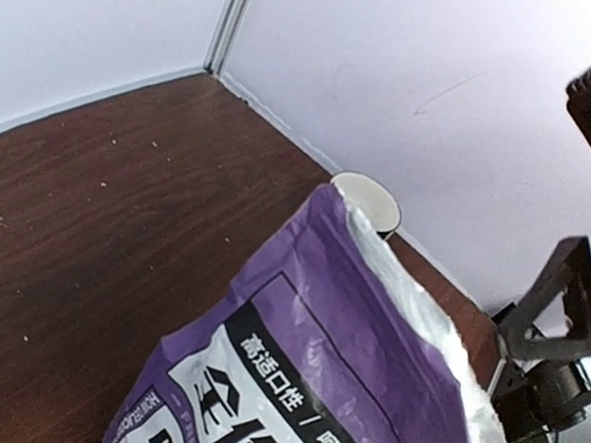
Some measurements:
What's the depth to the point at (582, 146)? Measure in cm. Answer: 53.0 centimetres.
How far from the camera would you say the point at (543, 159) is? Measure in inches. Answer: 22.5 inches.
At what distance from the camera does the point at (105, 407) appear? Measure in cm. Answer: 35.2 centimetres.
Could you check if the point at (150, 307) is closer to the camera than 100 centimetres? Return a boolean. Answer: True
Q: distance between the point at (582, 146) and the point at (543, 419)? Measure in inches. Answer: 14.5 inches.
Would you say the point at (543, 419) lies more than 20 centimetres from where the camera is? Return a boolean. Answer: True
